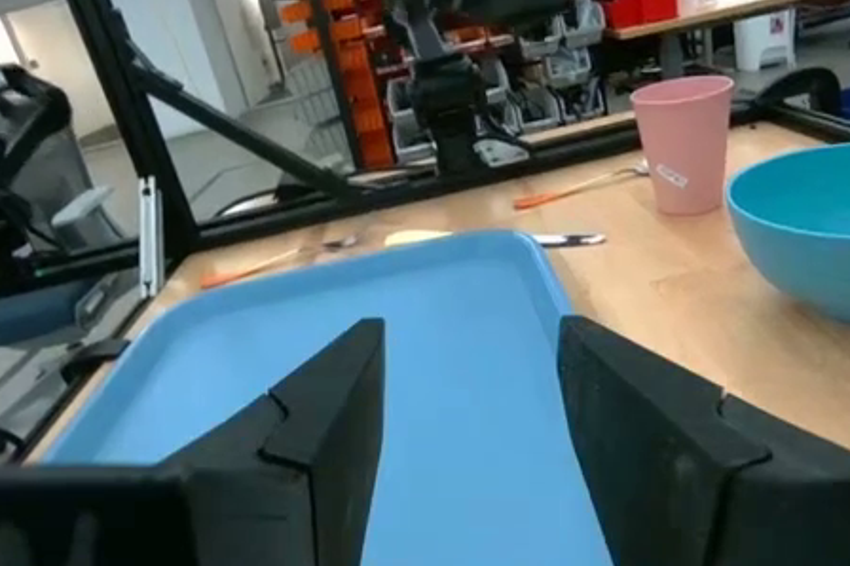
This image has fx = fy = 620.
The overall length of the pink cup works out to 12 centimeters.
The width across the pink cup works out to 6 centimeters.
